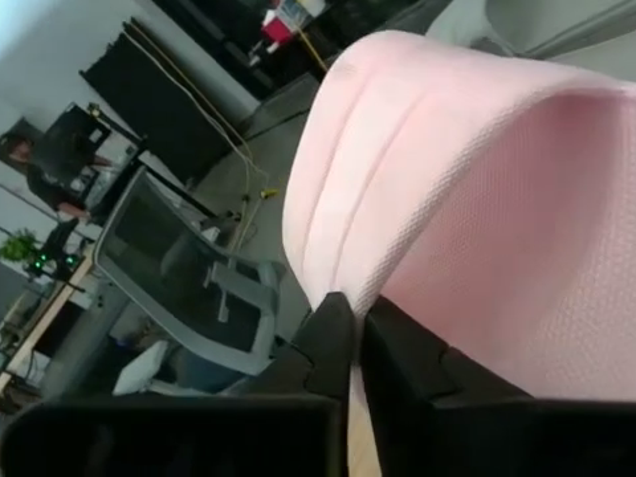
Measured from the camera, is pixel 129,29 farther than pixel 549,365? Format: JSON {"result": true}
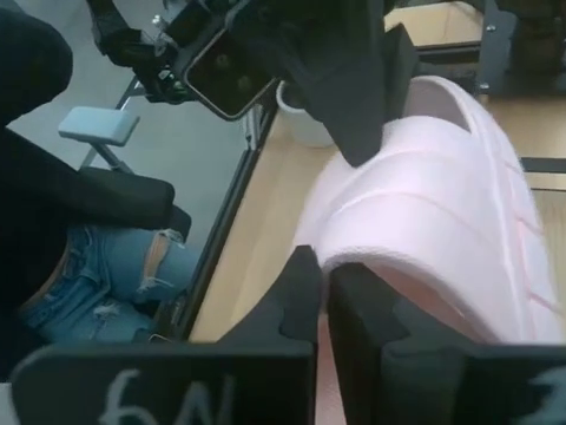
Measured from the camera, is pixel 346,291 farther than pixel 196,325? Format: JSON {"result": false}
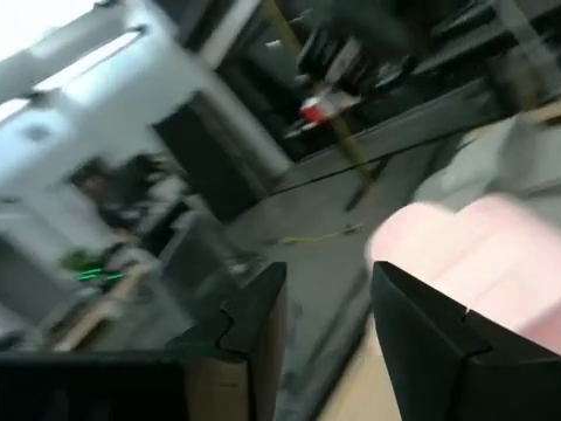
Measured from the camera, is pixel 82,55 farther than pixel 202,60? Format: JSON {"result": false}
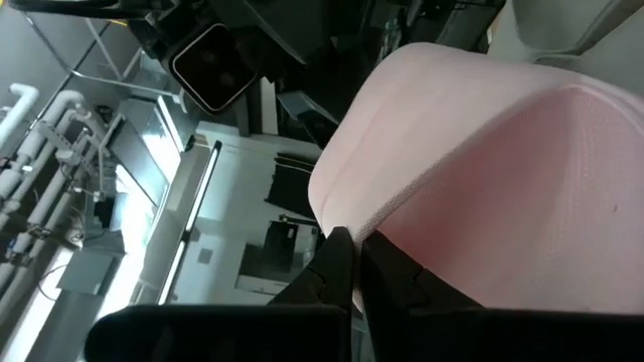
Measured from the camera, is pixel 508,262 farther than pixel 146,69? Format: JSON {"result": false}
